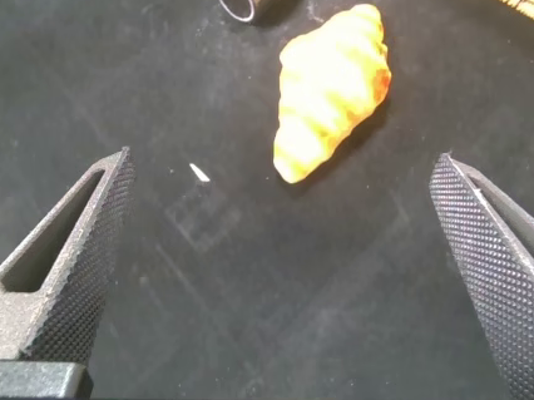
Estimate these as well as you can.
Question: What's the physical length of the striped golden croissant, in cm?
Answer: 11.9

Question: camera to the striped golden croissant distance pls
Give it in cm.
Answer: 28.7

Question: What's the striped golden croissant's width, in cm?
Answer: 8.0

